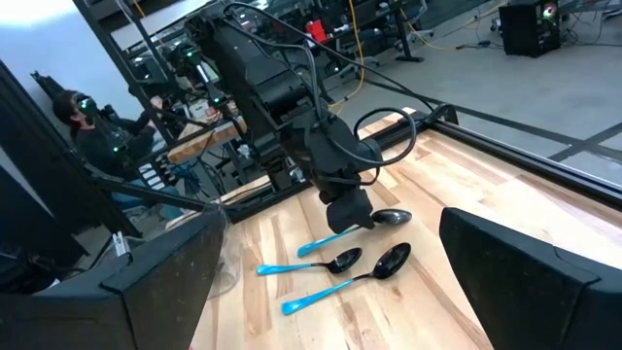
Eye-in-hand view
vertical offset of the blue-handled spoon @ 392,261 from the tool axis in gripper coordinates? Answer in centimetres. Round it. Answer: 21 cm down
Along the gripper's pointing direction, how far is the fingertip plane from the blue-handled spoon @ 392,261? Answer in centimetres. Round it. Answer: approx. 27 cm
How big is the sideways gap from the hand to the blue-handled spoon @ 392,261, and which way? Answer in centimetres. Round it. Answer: 10 cm to the right
